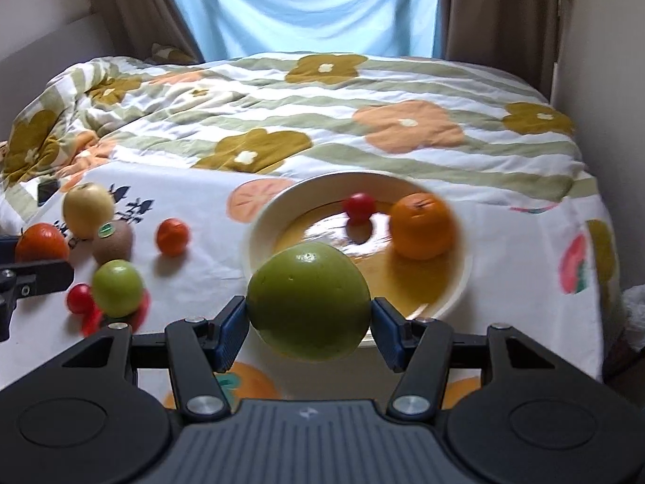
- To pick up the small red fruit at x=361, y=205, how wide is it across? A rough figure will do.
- approx. 3 centimetres
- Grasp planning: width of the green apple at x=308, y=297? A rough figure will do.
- approx. 5 centimetres
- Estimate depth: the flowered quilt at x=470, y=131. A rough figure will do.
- approx. 80 centimetres
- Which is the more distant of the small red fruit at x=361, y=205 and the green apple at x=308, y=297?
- the small red fruit
